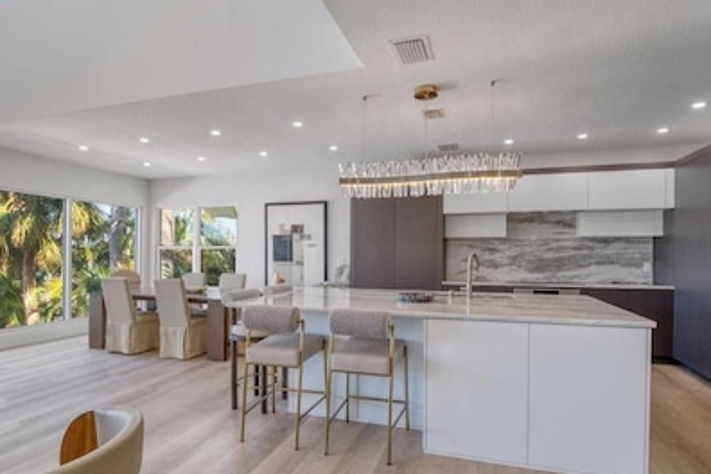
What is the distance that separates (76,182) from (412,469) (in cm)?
671

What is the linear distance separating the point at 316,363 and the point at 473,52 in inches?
104

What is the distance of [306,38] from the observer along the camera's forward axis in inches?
128

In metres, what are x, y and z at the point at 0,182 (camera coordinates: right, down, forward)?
(-4.74, -0.72, 5.65)

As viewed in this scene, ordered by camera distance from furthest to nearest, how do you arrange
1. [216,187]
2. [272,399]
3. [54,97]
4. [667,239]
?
[216,187] → [667,239] → [54,97] → [272,399]

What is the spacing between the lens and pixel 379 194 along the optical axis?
3742mm

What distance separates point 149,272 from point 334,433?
623 cm

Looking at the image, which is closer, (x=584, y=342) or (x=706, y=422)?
(x=584, y=342)

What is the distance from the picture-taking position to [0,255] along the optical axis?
5.76 meters

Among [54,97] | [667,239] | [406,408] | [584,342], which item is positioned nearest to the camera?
[584,342]

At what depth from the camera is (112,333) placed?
217 inches

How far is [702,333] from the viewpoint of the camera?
4.29 metres

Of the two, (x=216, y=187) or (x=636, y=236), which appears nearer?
(x=636, y=236)

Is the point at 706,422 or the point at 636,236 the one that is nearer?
the point at 706,422

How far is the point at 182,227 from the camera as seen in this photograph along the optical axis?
796 cm

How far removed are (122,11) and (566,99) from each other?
4.24 meters

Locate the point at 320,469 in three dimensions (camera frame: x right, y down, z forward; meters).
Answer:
(-0.21, 1.42, 2.53)

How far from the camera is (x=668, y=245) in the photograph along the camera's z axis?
201 inches

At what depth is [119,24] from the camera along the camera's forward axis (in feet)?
13.5

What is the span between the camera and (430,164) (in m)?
3.56

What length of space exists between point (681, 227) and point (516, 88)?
9.54ft

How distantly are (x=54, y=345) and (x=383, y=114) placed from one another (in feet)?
18.1

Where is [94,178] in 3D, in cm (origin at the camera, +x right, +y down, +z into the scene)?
(-431, -95, 698)
